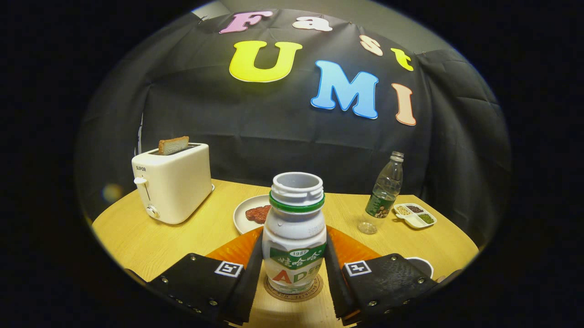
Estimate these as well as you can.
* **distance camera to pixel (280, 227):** 100 mm
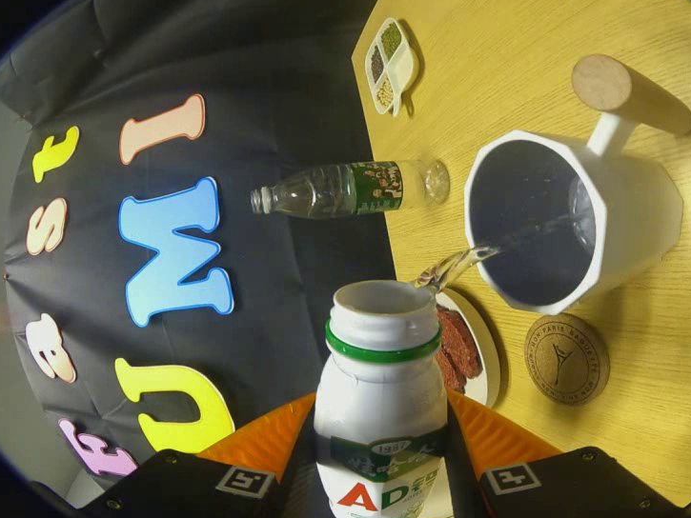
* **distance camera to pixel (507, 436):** 85 mm
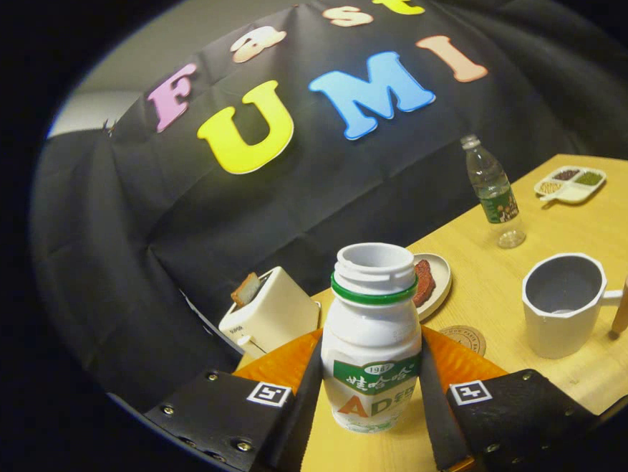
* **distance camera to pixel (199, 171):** 719 mm
